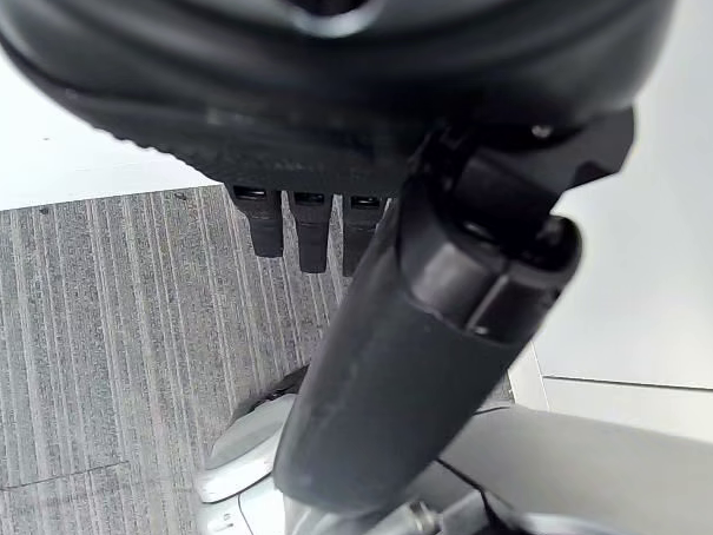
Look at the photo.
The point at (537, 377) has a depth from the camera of 614 mm.
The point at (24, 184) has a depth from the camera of 507 mm.
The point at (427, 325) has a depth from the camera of 47 mm.
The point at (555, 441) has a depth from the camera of 74 mm.
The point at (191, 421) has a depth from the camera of 517 mm.
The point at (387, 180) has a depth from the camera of 71 mm.
